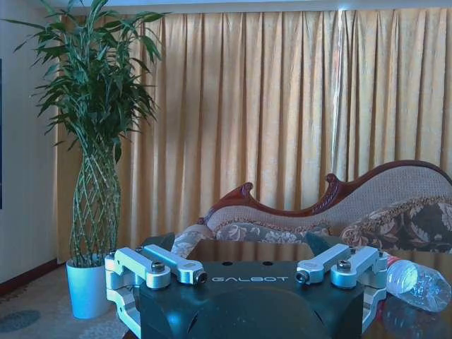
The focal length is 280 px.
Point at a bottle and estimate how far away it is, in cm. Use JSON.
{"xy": [418, 284], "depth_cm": 40.5}
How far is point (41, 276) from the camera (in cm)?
238.6
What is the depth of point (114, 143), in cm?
187.0
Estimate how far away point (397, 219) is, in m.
1.569
